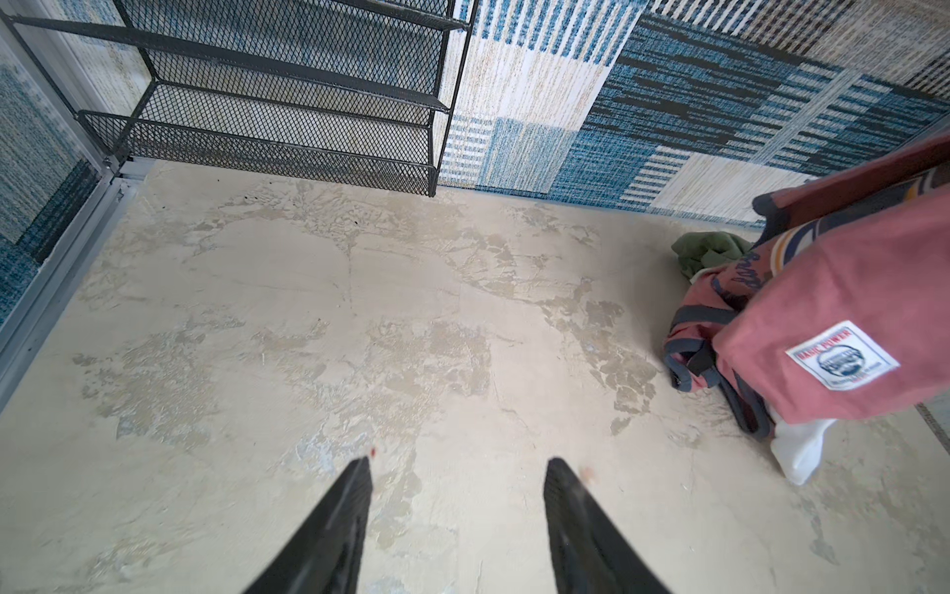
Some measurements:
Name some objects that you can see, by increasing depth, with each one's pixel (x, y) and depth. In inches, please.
- black metal mesh rack: [361, 92]; 14.5 in
- dark green cloth: [695, 251]; 20.7 in

